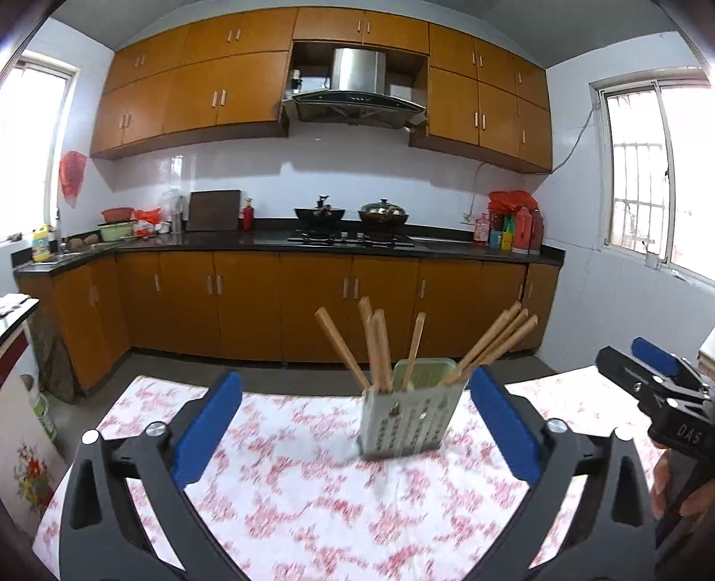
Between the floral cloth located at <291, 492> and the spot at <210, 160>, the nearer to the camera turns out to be the floral cloth located at <291, 492>.
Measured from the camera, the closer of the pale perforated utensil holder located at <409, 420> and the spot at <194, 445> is the spot at <194, 445>.
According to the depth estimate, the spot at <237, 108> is 1.25 meters from the camera.
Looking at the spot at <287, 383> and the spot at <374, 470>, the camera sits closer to the spot at <374, 470>.
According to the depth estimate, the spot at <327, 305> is 1.47 meters from the camera.
